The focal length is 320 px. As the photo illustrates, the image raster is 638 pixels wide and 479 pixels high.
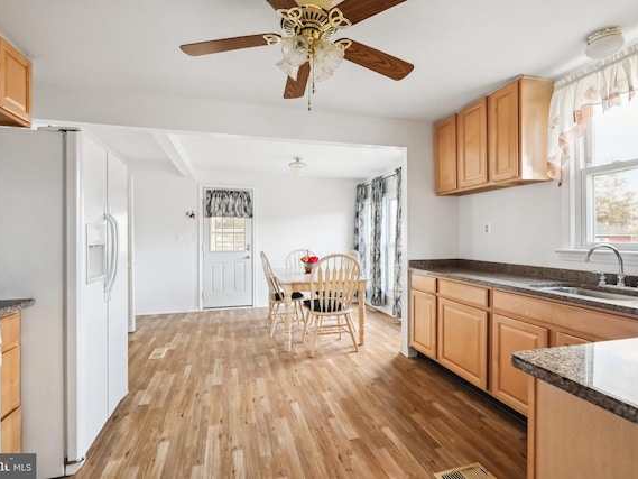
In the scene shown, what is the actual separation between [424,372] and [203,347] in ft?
7.52

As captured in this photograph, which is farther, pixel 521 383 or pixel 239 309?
pixel 239 309

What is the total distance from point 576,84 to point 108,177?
125 inches

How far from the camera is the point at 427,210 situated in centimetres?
329

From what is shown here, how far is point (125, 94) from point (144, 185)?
2.63 meters

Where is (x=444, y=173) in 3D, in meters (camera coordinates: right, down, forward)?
(1.23, -0.65, 3.15)

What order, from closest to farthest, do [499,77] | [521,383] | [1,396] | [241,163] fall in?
[1,396] → [521,383] → [499,77] → [241,163]

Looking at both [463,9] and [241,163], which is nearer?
[463,9]

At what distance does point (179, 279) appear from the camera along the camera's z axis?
5.09 m

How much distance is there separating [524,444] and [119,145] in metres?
4.49

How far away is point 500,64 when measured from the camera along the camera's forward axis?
218 centimetres

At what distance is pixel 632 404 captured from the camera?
55 cm

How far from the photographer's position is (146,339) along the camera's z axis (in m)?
3.75

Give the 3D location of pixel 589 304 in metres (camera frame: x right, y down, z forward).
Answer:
(1.36, 0.33, 1.62)

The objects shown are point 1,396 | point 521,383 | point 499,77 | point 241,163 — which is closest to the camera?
point 1,396

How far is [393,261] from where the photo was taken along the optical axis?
5.02 m

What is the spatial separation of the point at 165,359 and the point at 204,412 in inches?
46.4

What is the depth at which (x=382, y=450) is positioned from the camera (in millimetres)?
1796

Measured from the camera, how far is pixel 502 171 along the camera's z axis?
2482 mm

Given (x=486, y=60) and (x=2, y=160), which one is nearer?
(x=2, y=160)

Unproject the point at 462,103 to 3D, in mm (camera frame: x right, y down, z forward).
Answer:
(1267, -1201, 2836)

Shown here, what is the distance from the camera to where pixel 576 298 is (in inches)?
66.1

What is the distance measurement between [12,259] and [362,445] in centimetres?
211
